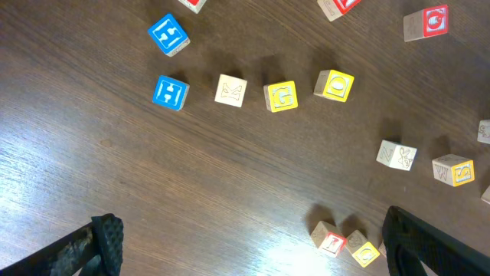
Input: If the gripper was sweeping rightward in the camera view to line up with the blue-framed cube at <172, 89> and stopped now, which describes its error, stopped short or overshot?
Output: Overshot
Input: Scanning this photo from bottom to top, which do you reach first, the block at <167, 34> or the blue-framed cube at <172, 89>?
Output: The blue-framed cube
